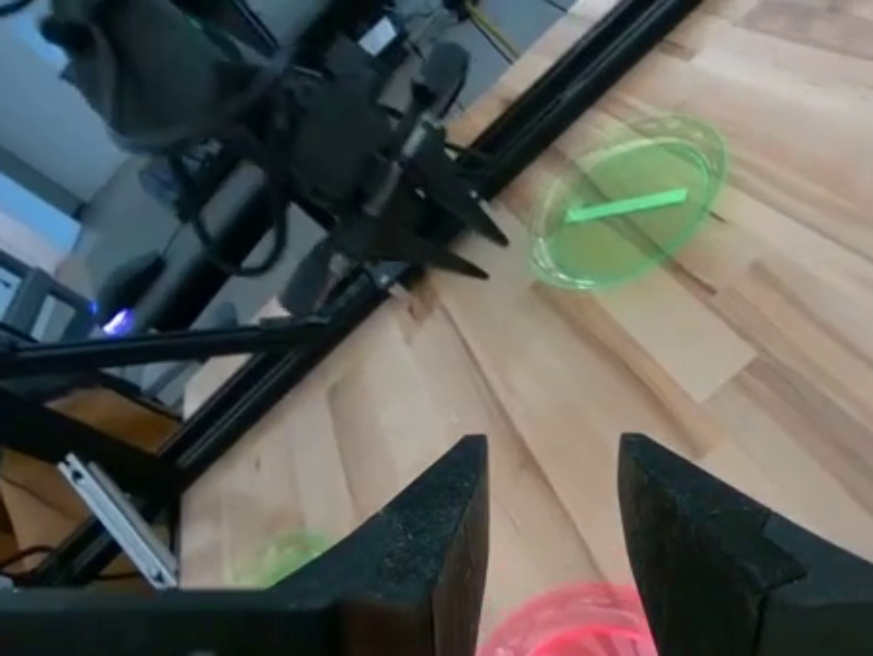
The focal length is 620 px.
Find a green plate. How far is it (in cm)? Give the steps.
Pixel: (631, 199)
Edge pixels: (533, 268), (722, 142)
Span in the image = sqrt((722 - 533)^2 + (268 - 142)^2) = 227 px
Physical span: about 15.9 cm
Depth = focal length * physical span / span in the image = 620 * 15.9 / 227 = 43.4 cm
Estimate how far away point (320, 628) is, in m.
0.04
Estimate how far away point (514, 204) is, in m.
0.54
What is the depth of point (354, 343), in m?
0.57
